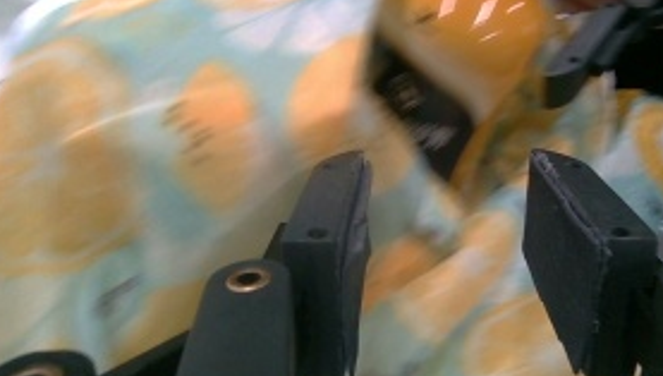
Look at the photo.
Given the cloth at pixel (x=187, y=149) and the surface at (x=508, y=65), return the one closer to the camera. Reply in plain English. The cloth at pixel (x=187, y=149) is closer to the camera.
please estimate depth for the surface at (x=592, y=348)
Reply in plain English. Somewhere near 7.4 cm.
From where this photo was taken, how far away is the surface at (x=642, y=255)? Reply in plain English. 6.7 cm.
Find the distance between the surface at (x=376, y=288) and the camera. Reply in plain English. Its depth is about 16.4 cm.
